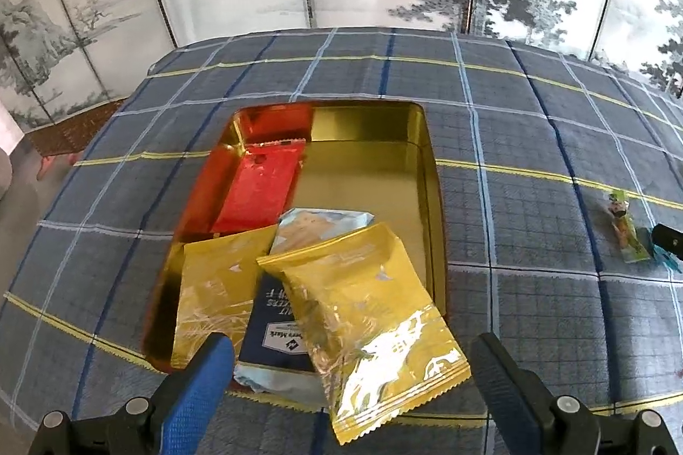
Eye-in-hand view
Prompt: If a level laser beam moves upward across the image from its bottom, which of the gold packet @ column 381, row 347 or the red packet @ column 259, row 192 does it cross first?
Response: The gold packet.

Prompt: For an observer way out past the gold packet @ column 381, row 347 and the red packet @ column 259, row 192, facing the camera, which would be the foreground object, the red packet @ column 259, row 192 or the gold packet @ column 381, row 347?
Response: The red packet.

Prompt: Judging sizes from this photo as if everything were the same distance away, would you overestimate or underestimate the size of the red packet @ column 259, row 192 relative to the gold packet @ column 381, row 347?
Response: Underestimate.

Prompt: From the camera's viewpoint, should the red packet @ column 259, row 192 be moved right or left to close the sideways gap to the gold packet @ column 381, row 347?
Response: Right.

